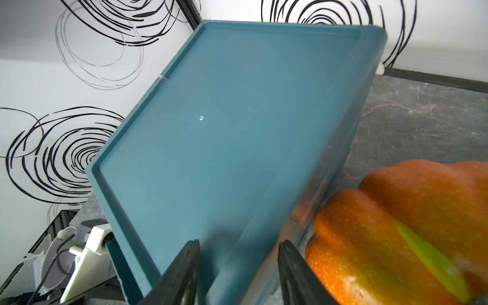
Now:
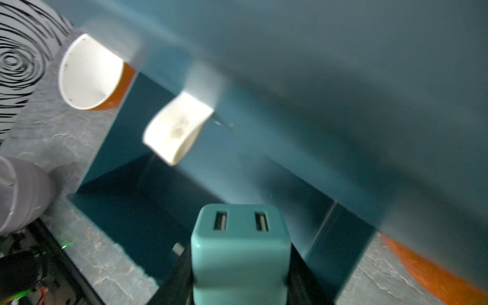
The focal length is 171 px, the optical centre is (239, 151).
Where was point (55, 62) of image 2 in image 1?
hidden
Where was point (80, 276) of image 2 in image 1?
out of view
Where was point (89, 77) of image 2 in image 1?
hidden
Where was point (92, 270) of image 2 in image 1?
out of view
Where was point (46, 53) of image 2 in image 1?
hidden
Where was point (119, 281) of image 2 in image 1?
out of view
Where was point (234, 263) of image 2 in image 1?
out of view
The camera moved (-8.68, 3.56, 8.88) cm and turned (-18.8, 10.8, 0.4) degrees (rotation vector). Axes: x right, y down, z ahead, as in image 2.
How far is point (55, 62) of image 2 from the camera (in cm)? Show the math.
Same point in image 1: hidden, so can't triangulate
Depth by eye ≈ 35.3 cm
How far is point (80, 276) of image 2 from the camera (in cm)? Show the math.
Same point in image 1: out of view, so can't triangulate
Depth by eye ≈ 28.2 cm
